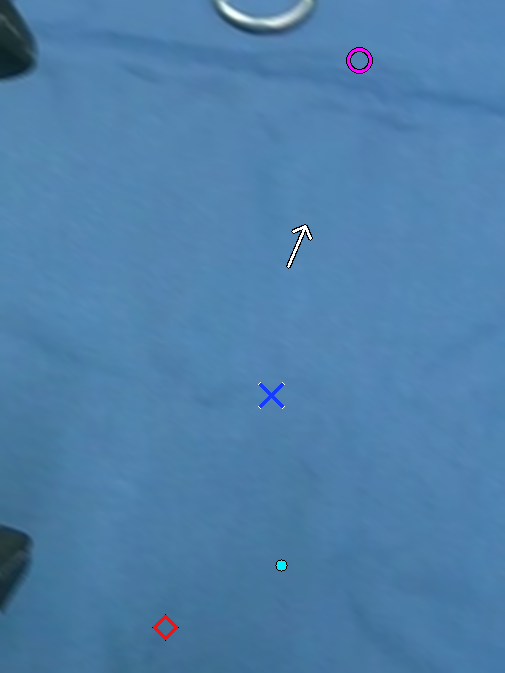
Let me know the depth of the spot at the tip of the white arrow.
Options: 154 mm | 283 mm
283 mm
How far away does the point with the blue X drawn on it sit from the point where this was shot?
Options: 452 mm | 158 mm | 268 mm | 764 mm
268 mm
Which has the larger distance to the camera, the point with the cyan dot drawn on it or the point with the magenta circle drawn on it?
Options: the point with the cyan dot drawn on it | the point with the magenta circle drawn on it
the point with the magenta circle drawn on it
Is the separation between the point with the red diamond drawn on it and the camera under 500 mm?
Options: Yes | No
Yes
